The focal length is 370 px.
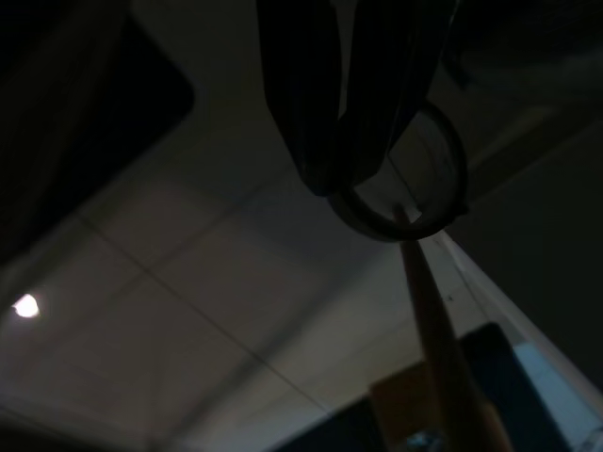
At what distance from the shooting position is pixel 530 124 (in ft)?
2.776

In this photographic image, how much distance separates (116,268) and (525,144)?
100.0 centimetres

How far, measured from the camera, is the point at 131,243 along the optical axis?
0.862 meters

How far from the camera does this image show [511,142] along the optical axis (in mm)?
858

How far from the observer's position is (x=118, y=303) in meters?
0.940

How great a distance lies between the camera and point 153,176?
31.46 inches

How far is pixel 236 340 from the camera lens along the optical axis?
1.052 metres

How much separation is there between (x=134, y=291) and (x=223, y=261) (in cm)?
24.0

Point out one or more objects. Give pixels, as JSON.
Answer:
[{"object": "thin metal key ring", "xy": [444, 184]}]

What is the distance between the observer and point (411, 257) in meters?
0.677

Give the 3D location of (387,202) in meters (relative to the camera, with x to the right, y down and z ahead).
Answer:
(0.203, -0.069, 0.883)

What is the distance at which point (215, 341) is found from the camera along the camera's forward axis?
1.045m

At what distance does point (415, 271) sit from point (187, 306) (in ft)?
2.005

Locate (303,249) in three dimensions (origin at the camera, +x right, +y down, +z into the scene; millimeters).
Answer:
(5, 41, 917)

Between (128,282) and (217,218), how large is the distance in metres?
0.283
